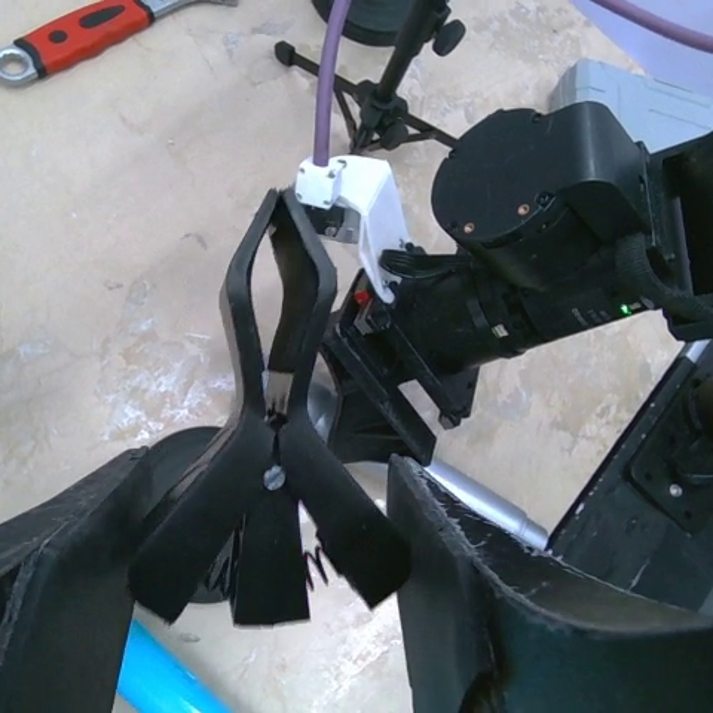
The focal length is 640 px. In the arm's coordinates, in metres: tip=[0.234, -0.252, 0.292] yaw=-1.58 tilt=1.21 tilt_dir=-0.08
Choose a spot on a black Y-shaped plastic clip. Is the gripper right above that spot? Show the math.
Black Y-shaped plastic clip: pixel (265, 468)
Going straight down, the gripper lands at: (269, 466)
Gap right in the picture ≈ -0.004 m
Gap up in the picture ≈ -0.005 m
Picture right, in the arm's axes = (cos(yaw), sin(yaw)) = (cos(-1.58), sin(-1.58)) = (-0.009, -1.000)
Picture up, in the arm's axes = (-sin(yaw), cos(yaw)) = (1.000, -0.009)
Move = gap right × picture right + gap up × picture up = -0.004 × (-0.009, -1.000) + (-0.005) × (1.000, -0.009) = (-0.005, 0.004) m
Target = tip + move = (0.234, -0.252) + (-0.005, 0.004) = (0.229, -0.248) m
Length of the move = √((-0.005)² + 0.004²) = 0.006 m
Lined up (within 0.02 m)? 0.006 < 0.02, so yes
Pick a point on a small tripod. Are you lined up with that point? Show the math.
Small tripod: pixel (388, 127)
Going straight down, the gripper lands at: (269, 466)
Gap right in the picture ≈ 0.113 m
Gap up in the picture ≈ 0.299 m
Picture right, in the arm's axes = (cos(yaw), sin(yaw)) = (cos(-1.58), sin(-1.58)) = (-0.009, -1.000)
Picture up, in the arm's axes = (-sin(yaw), cos(yaw)) = (1.000, -0.009)
Move = gap right × picture right + gap up × picture up = 0.113 × (-0.009, -1.000) + 0.299 × (1.000, -0.009) = (0.298, -0.116) m
Target = tip + move = (0.234, -0.252) + (0.298, -0.116) = (0.532, -0.368) m
Length of the move = √(0.298² + (-0.116)²) = 0.320 m
Lined up (within 0.02 m)? 0.320 ≥ 0.02, so no
